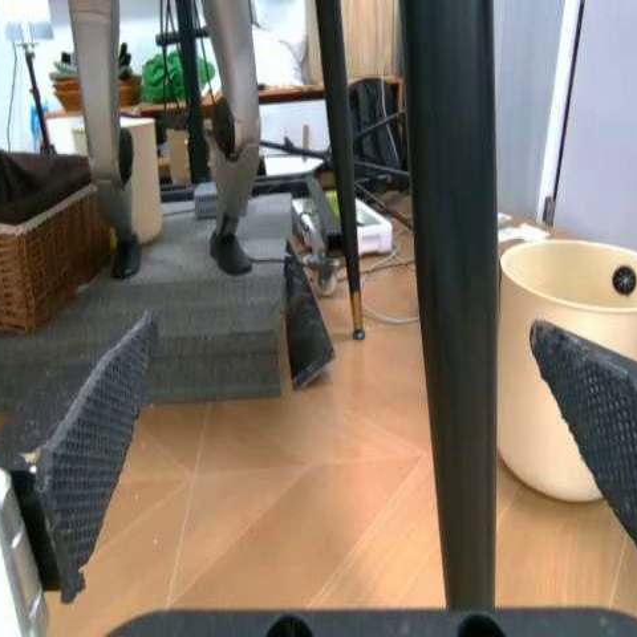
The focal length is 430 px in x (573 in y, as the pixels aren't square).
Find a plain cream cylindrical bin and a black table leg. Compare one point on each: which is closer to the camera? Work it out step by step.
Plain cream cylindrical bin: pixel (559, 282), depth ≈ 70.0 cm
Black table leg: pixel (447, 33), depth ≈ 21.9 cm
Comparison: 21.9 < 70.0
Closer: black table leg
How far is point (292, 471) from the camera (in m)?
0.711
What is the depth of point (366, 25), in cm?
200.1
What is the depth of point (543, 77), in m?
0.925
